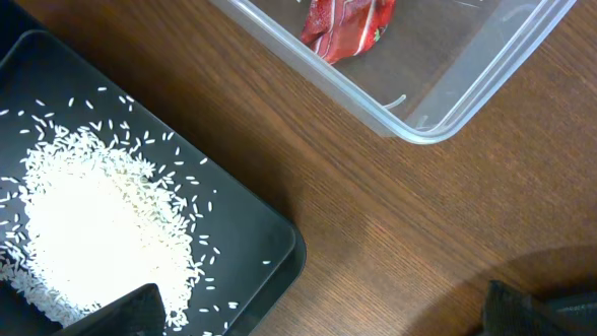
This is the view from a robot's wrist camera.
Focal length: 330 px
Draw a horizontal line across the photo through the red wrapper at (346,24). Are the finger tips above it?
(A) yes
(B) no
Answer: B
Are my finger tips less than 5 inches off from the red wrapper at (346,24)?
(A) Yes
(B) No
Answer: B
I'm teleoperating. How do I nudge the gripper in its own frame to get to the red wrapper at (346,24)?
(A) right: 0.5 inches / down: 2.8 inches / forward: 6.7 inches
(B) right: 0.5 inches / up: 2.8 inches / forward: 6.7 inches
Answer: B
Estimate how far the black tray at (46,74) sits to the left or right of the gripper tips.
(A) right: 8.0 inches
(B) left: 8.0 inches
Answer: B
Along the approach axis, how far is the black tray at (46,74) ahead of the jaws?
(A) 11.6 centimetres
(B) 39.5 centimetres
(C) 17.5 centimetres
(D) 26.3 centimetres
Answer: C
